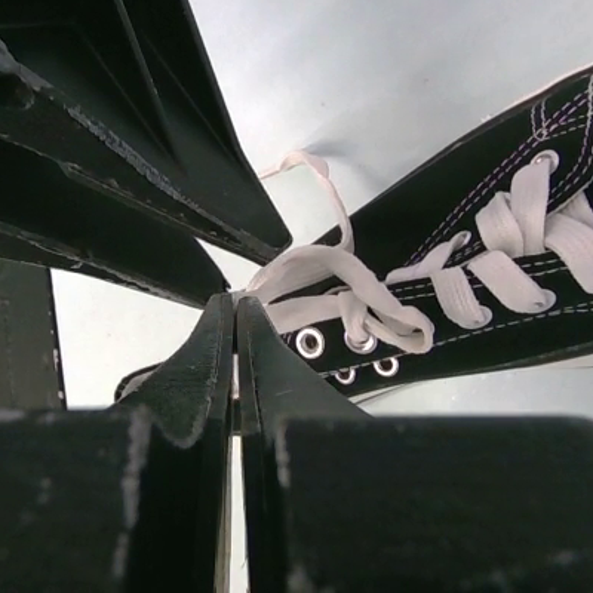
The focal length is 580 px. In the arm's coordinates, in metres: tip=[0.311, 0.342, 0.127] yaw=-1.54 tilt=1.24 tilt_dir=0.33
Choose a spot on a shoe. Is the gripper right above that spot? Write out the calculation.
Shoe: pixel (549, 237)
Where the gripper would land: (311, 317)
Error right in the image: about 0.064 m
Error up in the image: about 0.017 m
Image right, in the arm's axes = (cos(yaw), sin(yaw)) = (cos(-1.54), sin(-1.54)) = (0.031, -1.000)
Image up, in the arm's axes = (-sin(yaw), cos(yaw)) = (1.000, 0.031)
Move = error right * image right + error up * image up = 0.064 * (0.031, -1.000) + 0.017 * (1.000, 0.031) = (0.019, -0.063) m
New position = tip + move = (0.311, 0.342) + (0.019, -0.063) = (0.330, 0.279) m
Length of the move = sqrt(0.019^2 + (-0.063)^2) = 0.066 m
Lined up (within 0.02 m)? 0.066 >= 0.02, so no
